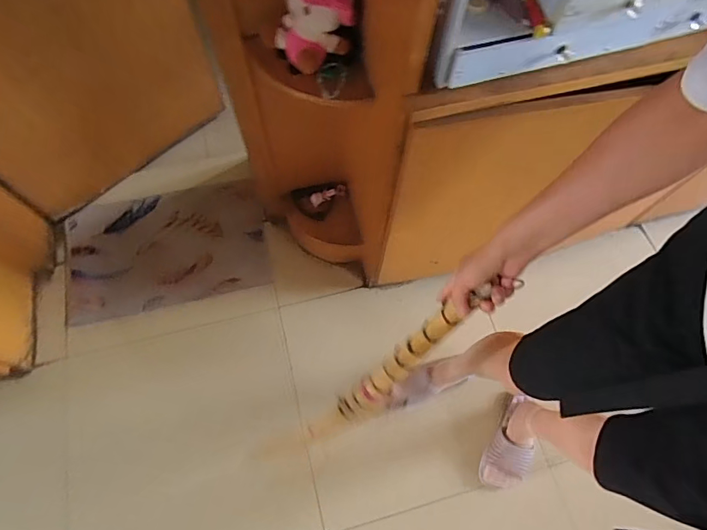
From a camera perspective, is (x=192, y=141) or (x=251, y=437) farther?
(x=192, y=141)

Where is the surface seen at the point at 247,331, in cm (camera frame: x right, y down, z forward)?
(-30.2, 19.0, 122.1)

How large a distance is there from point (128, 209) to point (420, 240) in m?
0.944

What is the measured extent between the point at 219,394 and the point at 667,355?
1.026 meters

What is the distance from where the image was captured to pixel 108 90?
123.0 cm

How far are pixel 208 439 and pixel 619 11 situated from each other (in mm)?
1197

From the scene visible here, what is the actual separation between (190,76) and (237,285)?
2.148 feet

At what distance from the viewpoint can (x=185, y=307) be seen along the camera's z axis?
1.236 meters

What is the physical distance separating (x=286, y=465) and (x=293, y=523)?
5.10 inches

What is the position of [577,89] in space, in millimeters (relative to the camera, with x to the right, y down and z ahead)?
(318, -249, 607)

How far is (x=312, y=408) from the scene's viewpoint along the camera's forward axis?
3.768ft

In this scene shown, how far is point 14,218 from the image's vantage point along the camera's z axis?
3.824ft

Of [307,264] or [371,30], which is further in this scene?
[307,264]

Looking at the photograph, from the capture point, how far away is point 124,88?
1.251 m

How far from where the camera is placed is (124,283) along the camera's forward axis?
1233mm

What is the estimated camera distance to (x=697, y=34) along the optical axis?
609 mm

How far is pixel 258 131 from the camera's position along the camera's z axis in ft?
3.458

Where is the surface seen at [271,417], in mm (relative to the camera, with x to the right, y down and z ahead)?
(-218, 406, 1136)

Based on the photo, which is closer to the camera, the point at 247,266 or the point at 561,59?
the point at 561,59

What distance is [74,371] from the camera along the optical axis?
1142mm

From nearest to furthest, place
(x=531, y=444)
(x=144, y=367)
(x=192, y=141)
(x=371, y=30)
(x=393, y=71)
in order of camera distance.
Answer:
(x=371, y=30) < (x=393, y=71) < (x=531, y=444) < (x=144, y=367) < (x=192, y=141)

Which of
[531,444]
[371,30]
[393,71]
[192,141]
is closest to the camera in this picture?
[371,30]

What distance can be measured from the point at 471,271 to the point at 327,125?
64.4 cm
